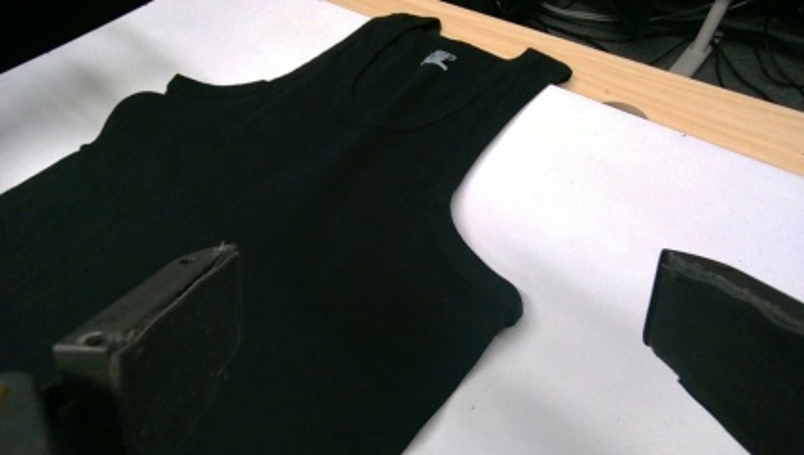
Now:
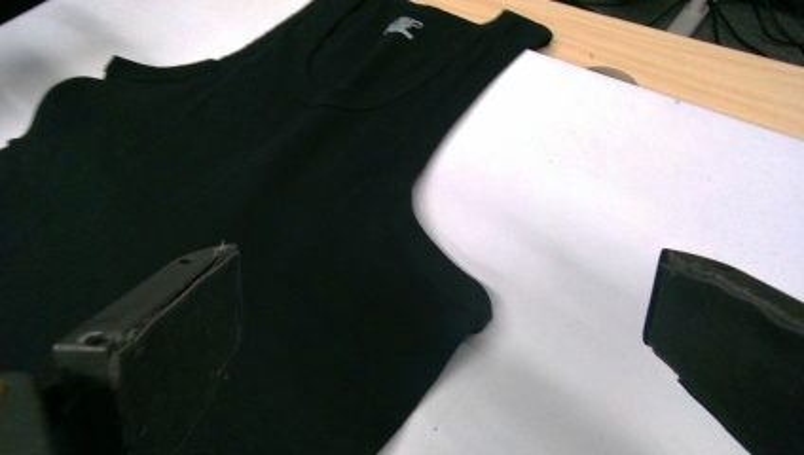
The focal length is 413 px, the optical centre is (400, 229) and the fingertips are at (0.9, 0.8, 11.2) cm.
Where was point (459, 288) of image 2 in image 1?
[494, 287]
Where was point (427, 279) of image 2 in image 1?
[465, 280]
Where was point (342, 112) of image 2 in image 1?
[385, 132]
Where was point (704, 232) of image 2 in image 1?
[707, 248]
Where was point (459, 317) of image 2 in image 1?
[494, 312]
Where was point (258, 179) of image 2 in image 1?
[311, 188]
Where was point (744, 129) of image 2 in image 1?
[743, 162]
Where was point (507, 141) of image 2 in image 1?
[533, 163]
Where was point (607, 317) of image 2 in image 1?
[623, 318]
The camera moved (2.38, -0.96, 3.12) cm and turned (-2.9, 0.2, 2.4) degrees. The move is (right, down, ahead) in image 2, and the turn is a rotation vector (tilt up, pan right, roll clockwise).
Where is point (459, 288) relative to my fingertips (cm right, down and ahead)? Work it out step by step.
In image 1: (494, 287)
Lens distortion: small
With the camera's turn undone = (494, 287) rotated by (2.9, -0.2, -2.4) degrees = (494, 262)
Parallax in x = 494 − 459 = 35 px
Pixels from centre = 494 − 400 = 94 px
Depth = (focal length × move right − pixels from centre × move ahead) / parallax = (413 × 2.38 − 94 × 3.12) / 35 = (982.94 − 293.28) / 35 = 689.66 / 35 = 19.7 cm
Right of the camera = (x − centre x) × depth / focal length = (459 − 400) × 19.7 / 413 = 2.8 cm
Down from the camera = (y − centre y) × depth / focal length = (288 − 229) × 19.7 / 413 = 2.8 cm
From the fingertips = (right, down, depth) − fingertips = (2.8, 2.8, 19.7) − (0.9, 0.8, 11.2) = (1.9, 2.0, 8.5) cm
Between the fingers? no
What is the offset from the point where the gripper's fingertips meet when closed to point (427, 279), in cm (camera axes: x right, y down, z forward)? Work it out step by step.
In image 1: (465, 280)
Lens distortion: small
With the camera's turn undone = (465, 280) rotated by (2.9, -0.2, -2.4) degrees = (465, 256)
Parallax in x = 465 − 427 = 38 px
Pixels from centre = 465 − 400 = 65 px
Depth = (focal length × move right − pixels from centre × move ahead) / parallax = (413 × 2.38 − 65 × 3.12) / 38 = (982.94 − 202.8) / 38 = 780.14 / 38 = 20.5 cm
Right of the camera = (x − centre x) × depth / focal length = (427 − 400) × 20.5 / 413 = 1.3 cm
Down from the camera = (y − centre y) × depth / focal length = (279 − 229) × 20.5 / 413 = 2.5 cm
From the fingertips = (right, down, depth) − fingertips = (1.3, 2.5, 20.5) − (0.9, 0.8, 11.2) = (0.4, 1.7, 9.3) cm
Between the fingers? no
